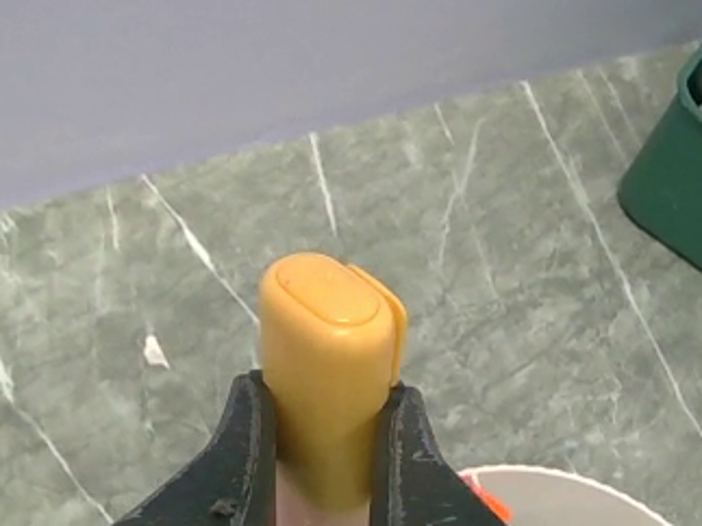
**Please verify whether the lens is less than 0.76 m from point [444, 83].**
Yes

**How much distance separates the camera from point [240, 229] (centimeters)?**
40.2 cm

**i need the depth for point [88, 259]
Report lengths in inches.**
14.7 in

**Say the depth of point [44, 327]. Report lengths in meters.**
0.348 m

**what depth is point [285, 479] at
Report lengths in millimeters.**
97 mm

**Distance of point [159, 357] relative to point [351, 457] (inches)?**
10.2 in

